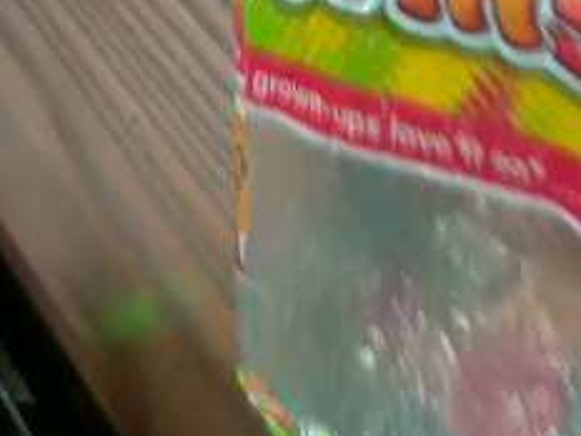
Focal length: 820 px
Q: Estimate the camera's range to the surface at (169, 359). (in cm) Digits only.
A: 24.2
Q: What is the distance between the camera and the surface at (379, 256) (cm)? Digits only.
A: 10.9
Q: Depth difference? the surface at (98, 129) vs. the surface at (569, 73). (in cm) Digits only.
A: 15.3
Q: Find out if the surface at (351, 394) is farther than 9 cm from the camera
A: yep
